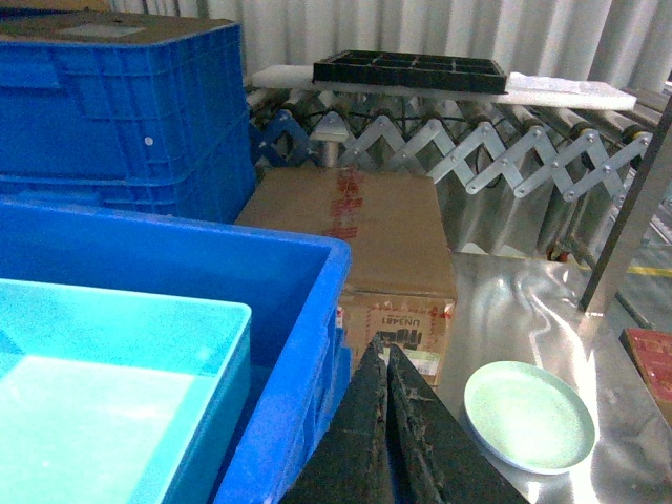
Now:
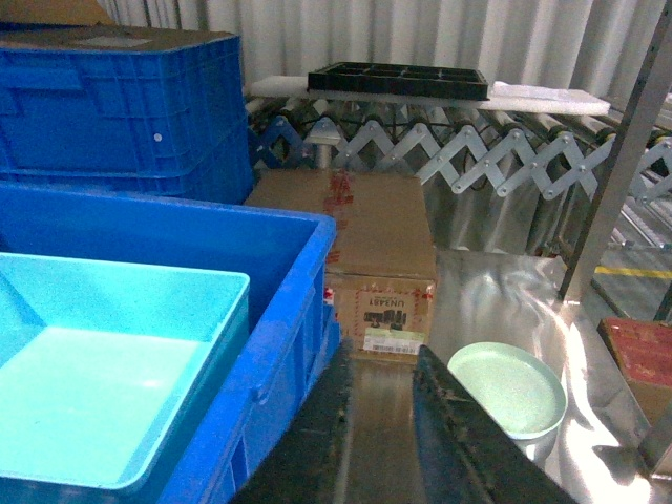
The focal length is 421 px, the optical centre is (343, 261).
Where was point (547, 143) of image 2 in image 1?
[570, 141]
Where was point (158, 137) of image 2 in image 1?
[148, 140]
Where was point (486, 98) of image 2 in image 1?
[504, 91]
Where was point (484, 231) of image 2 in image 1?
[494, 228]
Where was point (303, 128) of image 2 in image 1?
[309, 122]
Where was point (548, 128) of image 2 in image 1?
[570, 125]
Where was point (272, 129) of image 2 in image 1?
[275, 124]
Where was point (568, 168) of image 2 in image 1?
[591, 168]
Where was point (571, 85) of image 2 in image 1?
[591, 75]
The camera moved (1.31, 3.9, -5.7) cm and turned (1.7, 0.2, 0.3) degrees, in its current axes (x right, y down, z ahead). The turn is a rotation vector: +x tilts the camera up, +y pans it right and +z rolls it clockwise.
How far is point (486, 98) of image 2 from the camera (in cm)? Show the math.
Same point in image 1: (504, 91)
Lens distortion: small
Corrected for the turn = (504, 91) rotated by (-1.7, -0.2, -0.3) degrees = (500, 105)
Shift in x = 500 - 486 = 14 px
Pixels from centre = 500 - 343 = 157 px
Depth = (focal length * move right - pixels from centre * move ahead) / shift = (421 * 1.31 - 157 * (-5.7)) / 14 = (551.51 - (-894.9)) / 14 = 1446.41 / 14 = 103.3 cm
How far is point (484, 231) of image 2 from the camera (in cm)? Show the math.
Same point in image 1: (494, 228)
Lens distortion: small
Corrected for the turn = (494, 228) rotated by (-1.7, -0.2, -0.3) degrees = (492, 240)
Shift in y = 240 - 231 = 9 px, too small to triangulate
Depth: about 171.2 cm
